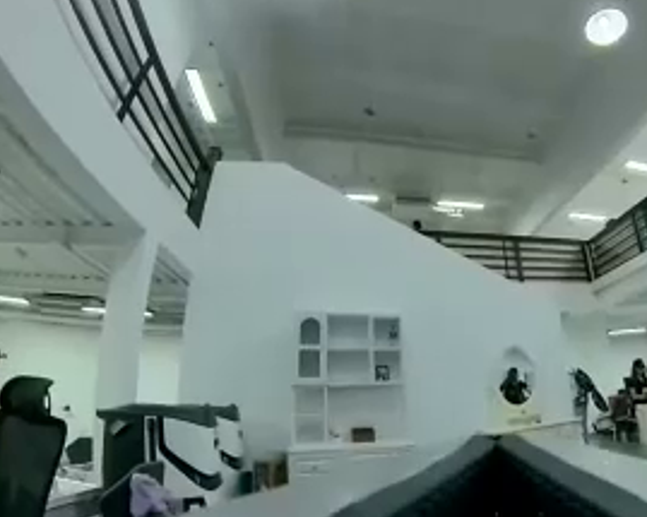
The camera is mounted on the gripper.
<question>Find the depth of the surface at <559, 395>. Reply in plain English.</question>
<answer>I'd estimate 4.57 m.</answer>
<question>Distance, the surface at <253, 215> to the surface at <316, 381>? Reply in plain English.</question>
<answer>Best guess: 2.37 m.</answer>
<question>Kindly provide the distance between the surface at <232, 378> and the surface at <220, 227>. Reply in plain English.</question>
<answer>The distance is about 1.96 m.</answer>
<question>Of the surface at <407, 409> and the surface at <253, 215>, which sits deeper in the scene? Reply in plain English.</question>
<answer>Probably the surface at <253, 215>.</answer>
